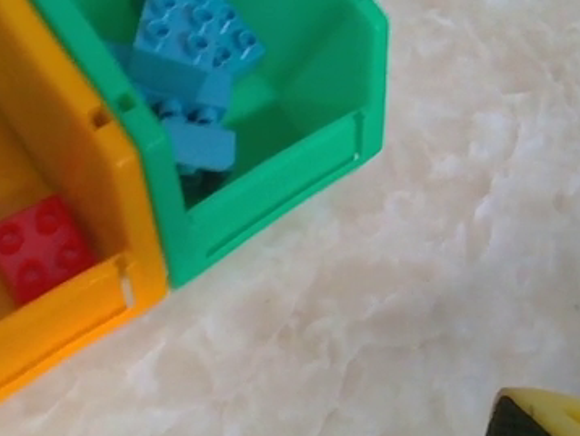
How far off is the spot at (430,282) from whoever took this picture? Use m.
0.322 m
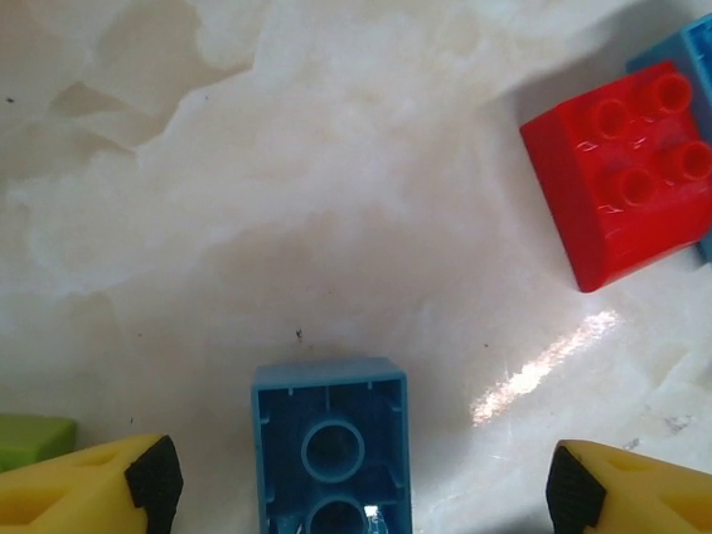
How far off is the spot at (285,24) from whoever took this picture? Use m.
0.122 m
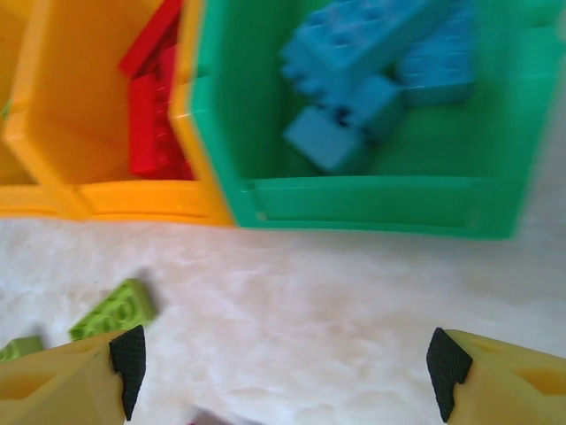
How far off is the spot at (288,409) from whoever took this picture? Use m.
0.182 m
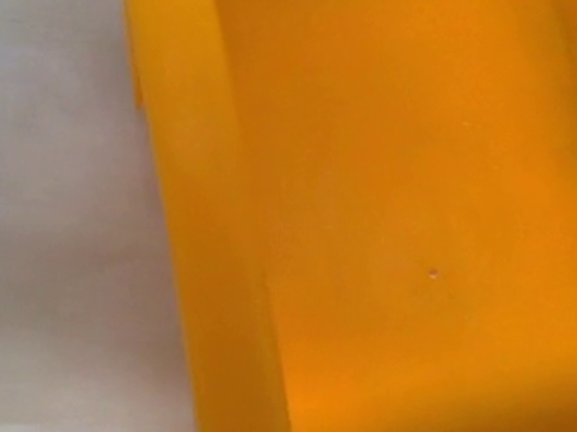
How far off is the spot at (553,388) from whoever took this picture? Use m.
0.160 m
